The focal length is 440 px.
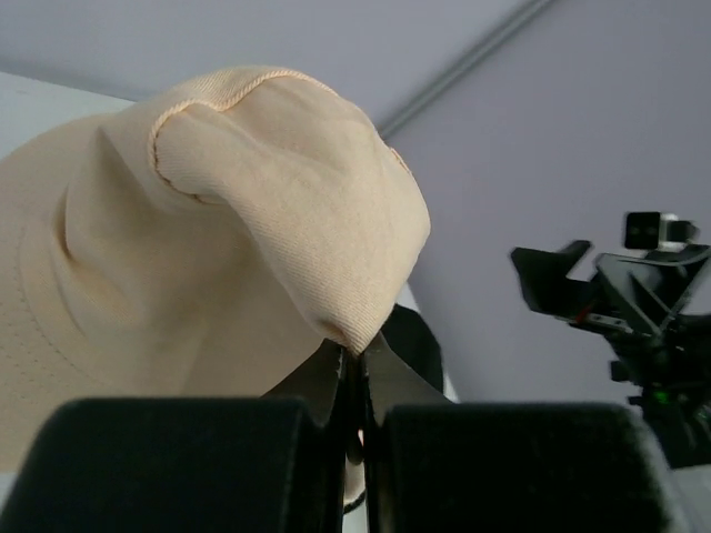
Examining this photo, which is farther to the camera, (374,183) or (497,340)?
(497,340)

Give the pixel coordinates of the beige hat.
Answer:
[223,233]

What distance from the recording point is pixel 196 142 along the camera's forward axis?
0.111 metres

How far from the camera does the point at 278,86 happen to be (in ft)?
0.432

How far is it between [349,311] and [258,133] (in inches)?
2.26

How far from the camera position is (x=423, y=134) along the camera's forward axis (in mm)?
953

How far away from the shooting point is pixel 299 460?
0.040m

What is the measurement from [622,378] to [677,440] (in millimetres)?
71

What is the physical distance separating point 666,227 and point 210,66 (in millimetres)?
623

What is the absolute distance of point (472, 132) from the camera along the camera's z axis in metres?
0.887

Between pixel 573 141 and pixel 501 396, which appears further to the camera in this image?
pixel 501 396

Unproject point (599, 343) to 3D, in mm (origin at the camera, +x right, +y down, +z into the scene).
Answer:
(436, 134, 783)

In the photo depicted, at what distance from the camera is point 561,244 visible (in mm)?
805

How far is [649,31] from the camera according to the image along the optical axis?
696mm

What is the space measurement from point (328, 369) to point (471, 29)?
87.9 cm

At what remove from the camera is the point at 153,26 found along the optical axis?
21.15 inches

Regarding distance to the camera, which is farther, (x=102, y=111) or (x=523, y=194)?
(x=523, y=194)

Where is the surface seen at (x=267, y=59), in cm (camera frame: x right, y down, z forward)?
(-14.3, -32.7, 67.0)
